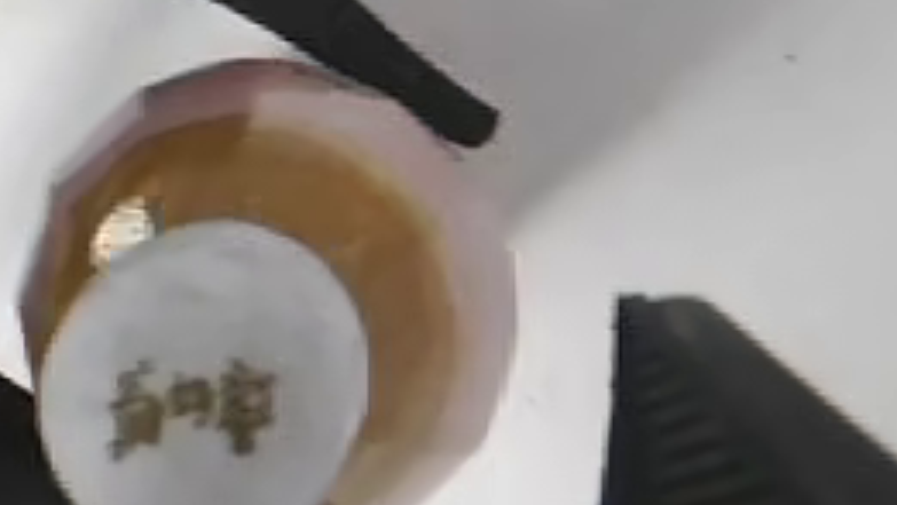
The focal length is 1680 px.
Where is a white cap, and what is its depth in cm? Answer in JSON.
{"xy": [207, 365], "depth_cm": 15.6}
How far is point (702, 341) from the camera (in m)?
0.109
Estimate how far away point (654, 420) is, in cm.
10.7
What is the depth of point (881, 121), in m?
0.354
